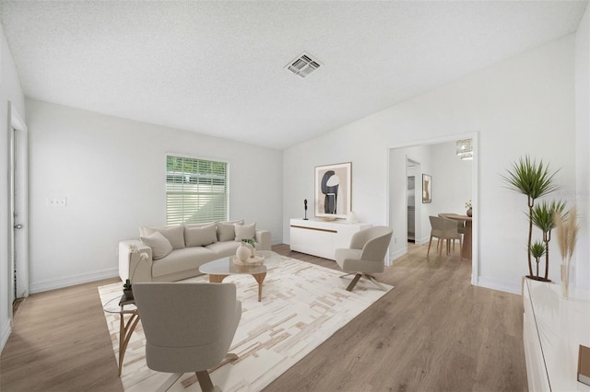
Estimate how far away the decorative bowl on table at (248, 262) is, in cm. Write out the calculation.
Opposite edges: (232, 262), (264, 259)
Physical size ≈ 39.3 cm
Size in pixels = √((264 − 232)² + (262 − 259)²) = 32 px
Focal length ≈ 230 px
Depth = focal length × physical size ÷ size in pixels = 230 × 39.3 ÷ 32 = 282.5 cm
